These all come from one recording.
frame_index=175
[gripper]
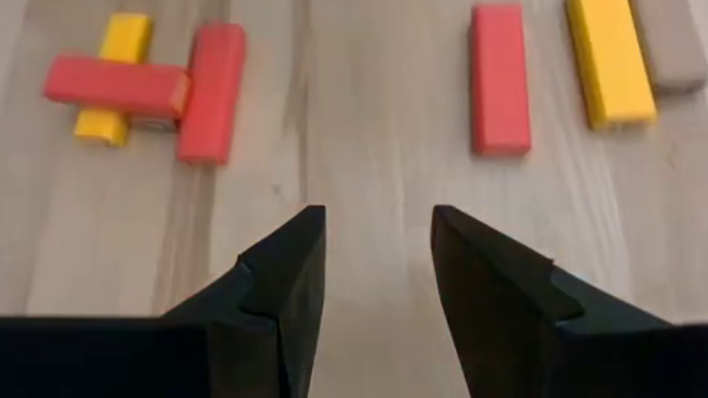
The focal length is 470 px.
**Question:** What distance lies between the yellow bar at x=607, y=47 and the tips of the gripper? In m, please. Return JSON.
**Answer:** {"answer_m": 0.165}

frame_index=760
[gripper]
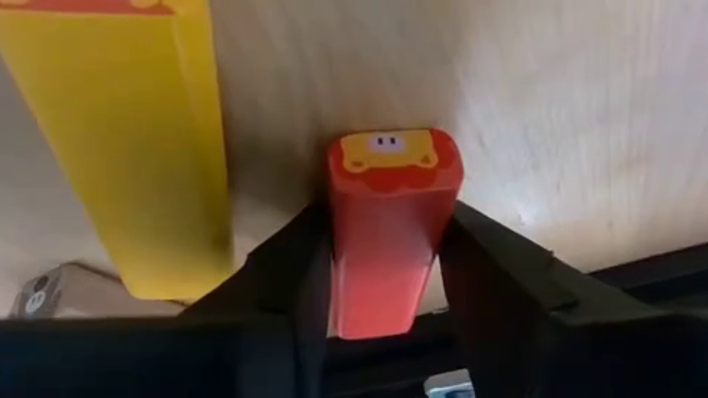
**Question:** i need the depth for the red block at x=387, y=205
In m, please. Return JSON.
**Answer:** {"answer_m": 0.084}

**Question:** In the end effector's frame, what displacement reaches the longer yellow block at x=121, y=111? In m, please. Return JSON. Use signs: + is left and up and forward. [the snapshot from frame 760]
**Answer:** {"left_m": 0.041, "up_m": 0.037, "forward_m": -0.034}

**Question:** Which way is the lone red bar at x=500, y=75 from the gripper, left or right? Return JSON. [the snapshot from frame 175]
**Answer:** {"answer": "right"}

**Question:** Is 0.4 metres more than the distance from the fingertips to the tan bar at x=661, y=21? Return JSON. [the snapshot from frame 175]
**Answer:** {"answer": true}

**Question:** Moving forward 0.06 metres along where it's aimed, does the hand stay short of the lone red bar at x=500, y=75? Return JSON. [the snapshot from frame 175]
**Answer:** {"answer": true}

